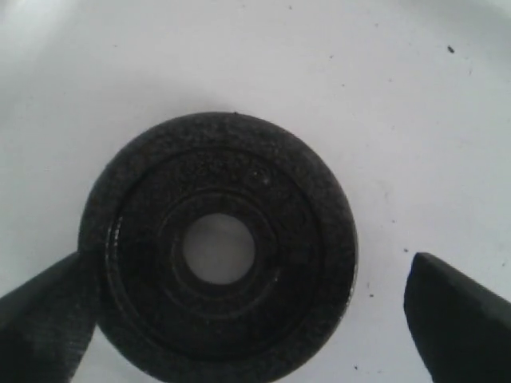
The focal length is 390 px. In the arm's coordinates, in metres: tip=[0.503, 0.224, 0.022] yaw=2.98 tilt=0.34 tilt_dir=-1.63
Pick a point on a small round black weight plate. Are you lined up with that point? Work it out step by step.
Small round black weight plate: pixel (271, 200)
Spot straight below the gripper: (253, 268)
Gap right in the image ≈ 0.005 m
Gap up in the image ≈ 0.023 m
Image right, in the arm's axes = (cos(yaw), sin(yaw)) = (cos(2.98), sin(2.98)) = (-0.987, 0.161)
Image up, in the arm's axes = (-sin(yaw), cos(yaw)) = (-0.161, -0.987)
Move = gap right × image right + gap up × image up = 0.005 × (-0.987, 0.161) + 0.023 × (-0.161, -0.987) = (-0.009, -0.022) m
Goal = tip + move = (0.503, 0.224) + (-0.009, -0.022) = (0.494, 0.202) m
Distance to move = √((-0.009)² + (-0.022)²) = 0.024 m
Lined up (within 0.02 m)? 0.024 ≥ 0.02, so no
